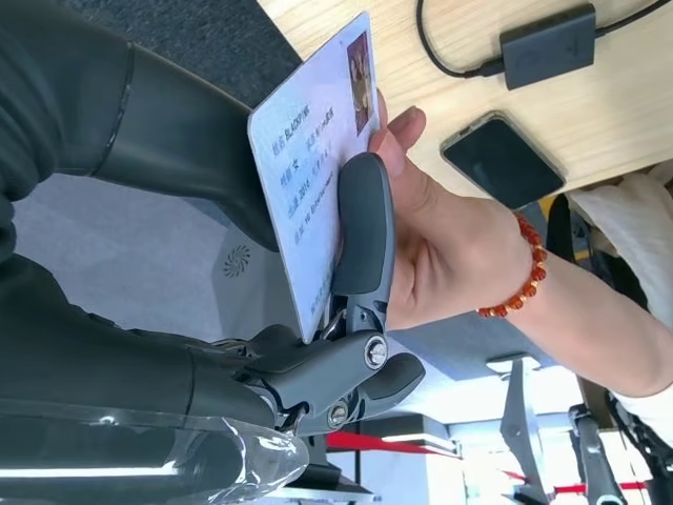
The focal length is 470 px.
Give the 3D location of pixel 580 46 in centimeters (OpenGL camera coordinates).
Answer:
(19.4, 16.4, -37.3)

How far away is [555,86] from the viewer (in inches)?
16.63

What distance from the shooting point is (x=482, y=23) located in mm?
372

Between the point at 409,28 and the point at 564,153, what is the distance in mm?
219

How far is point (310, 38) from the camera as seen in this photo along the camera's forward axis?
390 mm

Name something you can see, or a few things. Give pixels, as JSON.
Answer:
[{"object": "red bead bracelet", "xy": [539, 274]}]

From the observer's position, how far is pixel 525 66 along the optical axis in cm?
39.0

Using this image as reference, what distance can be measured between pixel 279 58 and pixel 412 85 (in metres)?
0.910

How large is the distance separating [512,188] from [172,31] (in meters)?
1.014

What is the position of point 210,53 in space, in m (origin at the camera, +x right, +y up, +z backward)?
(-0.330, 0.523, -1.219)

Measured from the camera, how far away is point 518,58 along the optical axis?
38.3cm

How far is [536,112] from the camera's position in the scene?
0.444m

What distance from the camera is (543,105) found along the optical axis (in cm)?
43.8

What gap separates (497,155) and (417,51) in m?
0.146

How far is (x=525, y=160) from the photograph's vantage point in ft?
1.588
